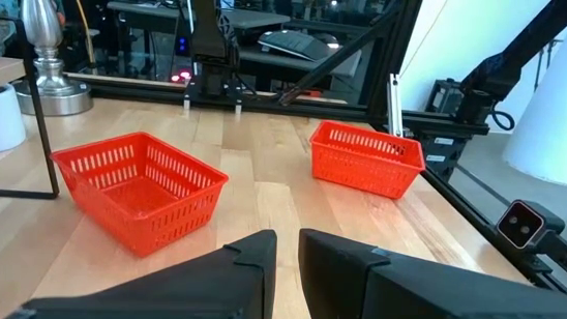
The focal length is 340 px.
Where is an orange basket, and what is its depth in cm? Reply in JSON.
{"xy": [145, 190], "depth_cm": 40.9}
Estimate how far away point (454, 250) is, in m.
0.388
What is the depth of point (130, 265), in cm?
30.0
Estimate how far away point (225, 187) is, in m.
0.444
